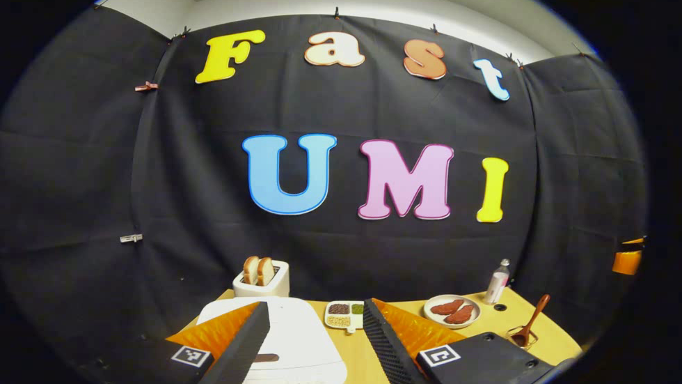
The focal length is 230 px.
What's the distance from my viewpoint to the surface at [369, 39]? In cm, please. approximately 73.8 cm
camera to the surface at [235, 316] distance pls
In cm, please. approximately 10.0 cm
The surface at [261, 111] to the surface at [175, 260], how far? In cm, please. approximately 75.3 cm
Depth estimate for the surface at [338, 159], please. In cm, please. approximately 75.1 cm
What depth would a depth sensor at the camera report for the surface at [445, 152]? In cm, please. approximately 77.3 cm
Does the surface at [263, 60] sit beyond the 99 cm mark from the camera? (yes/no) no
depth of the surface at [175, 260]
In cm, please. approximately 68.2 cm
